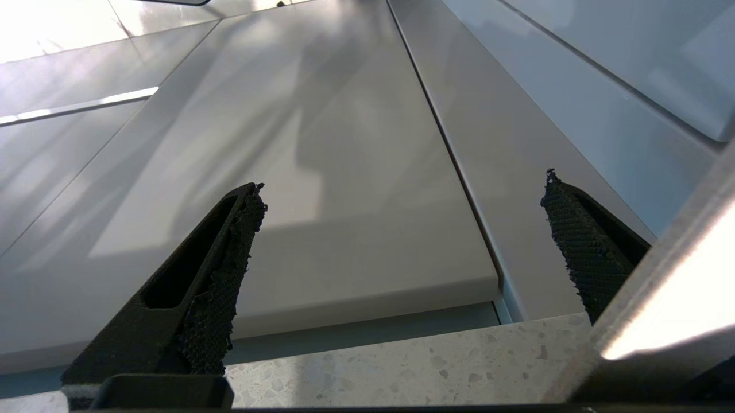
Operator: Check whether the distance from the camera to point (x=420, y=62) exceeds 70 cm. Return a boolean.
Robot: false
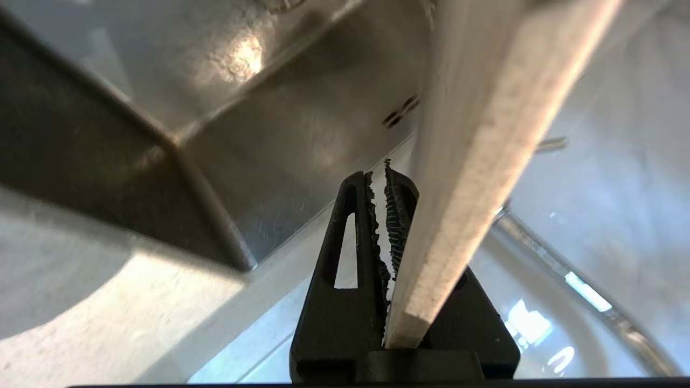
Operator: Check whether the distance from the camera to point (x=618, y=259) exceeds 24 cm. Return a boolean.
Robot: true
